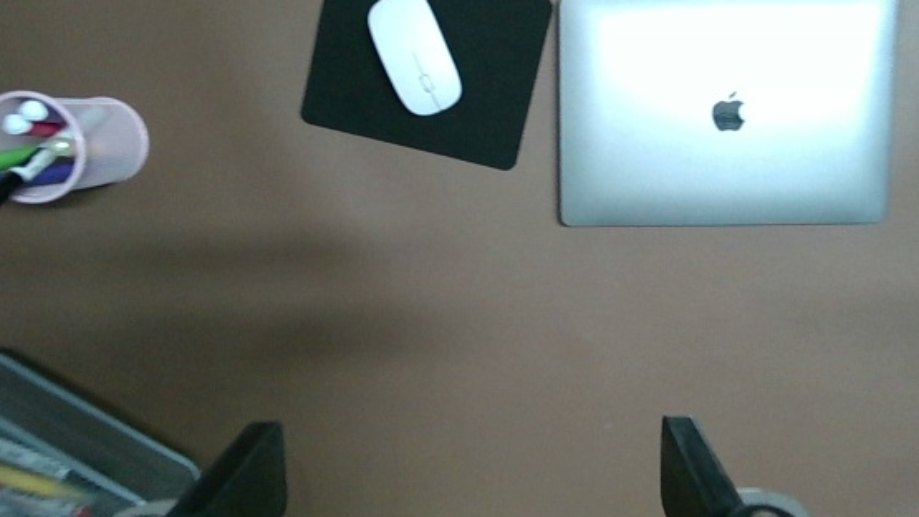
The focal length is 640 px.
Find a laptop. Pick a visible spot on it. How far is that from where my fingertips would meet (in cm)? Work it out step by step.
Where the fingertips would meet: at (476, 432), depth ≈ 16.4 cm
Laptop: at (716, 108), depth ≈ 58.6 cm
Forward = object depth - fingertip depth = 58.6 - 16.4 = 42.2 cm
Right of the fingertips ≈ 19.2 cm
Down from the fingertips ≈ -13.6 cm
Distance = sqrt(forward^2 + right^2 + down^2) = sqrt(42.2^2 + 19.2^2 + (-13.6)^2) = 48.3 cm
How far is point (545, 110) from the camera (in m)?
0.60
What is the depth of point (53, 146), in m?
0.52
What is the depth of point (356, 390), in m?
0.63
